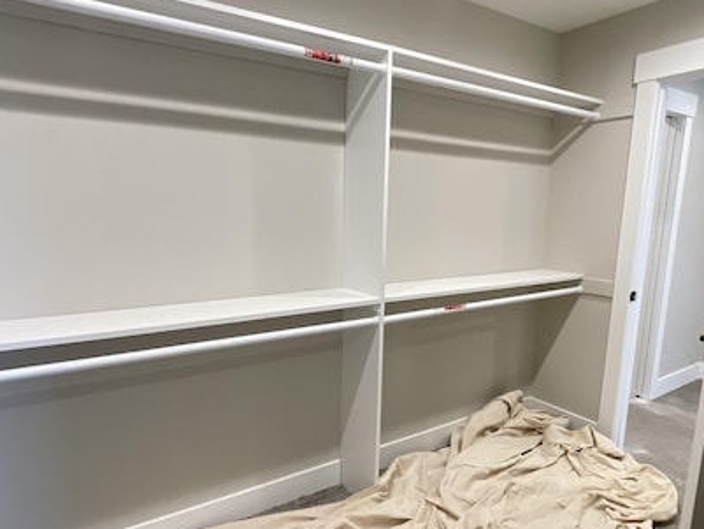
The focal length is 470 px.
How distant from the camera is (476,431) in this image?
2.56 meters

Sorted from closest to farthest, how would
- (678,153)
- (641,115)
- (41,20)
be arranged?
(41,20), (641,115), (678,153)

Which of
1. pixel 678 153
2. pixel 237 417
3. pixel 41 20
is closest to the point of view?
pixel 41 20

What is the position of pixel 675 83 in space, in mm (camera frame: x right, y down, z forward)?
(1610, -897, 2475)

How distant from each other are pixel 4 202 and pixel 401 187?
160cm

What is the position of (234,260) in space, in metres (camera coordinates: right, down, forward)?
(-0.47, -0.01, 1.84)

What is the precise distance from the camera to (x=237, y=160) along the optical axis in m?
1.81

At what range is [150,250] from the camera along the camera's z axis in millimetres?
1659

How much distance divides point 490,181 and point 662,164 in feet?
5.12

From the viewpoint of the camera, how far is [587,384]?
2.76 m

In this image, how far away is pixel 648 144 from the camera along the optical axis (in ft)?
8.08

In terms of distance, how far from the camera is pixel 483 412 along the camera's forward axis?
2.67 meters

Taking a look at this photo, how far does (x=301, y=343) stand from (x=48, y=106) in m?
1.27

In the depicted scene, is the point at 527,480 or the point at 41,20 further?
the point at 527,480

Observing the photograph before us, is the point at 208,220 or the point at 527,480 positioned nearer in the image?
the point at 208,220

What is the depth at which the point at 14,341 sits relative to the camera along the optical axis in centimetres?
121

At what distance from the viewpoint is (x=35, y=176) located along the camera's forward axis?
145 cm

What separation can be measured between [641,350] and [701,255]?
0.94m

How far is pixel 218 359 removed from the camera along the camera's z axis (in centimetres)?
185

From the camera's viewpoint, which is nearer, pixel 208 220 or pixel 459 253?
pixel 208 220

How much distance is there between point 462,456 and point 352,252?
1.19 metres

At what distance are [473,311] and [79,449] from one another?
201 centimetres

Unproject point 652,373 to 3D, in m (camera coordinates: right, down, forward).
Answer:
(2.18, 0.81, 3.50)
